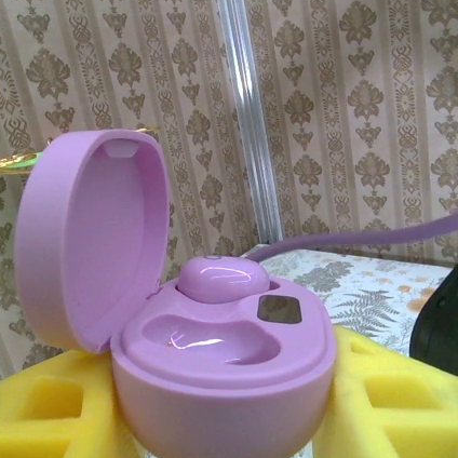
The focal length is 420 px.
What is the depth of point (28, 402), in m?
0.06
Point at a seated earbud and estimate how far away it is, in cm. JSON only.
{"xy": [221, 279], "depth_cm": 8.9}
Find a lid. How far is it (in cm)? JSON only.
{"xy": [92, 233], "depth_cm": 7.9}
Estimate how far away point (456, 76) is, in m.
0.67
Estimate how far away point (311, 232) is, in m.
0.95
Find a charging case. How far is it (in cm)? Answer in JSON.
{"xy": [216, 374], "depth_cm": 5.8}
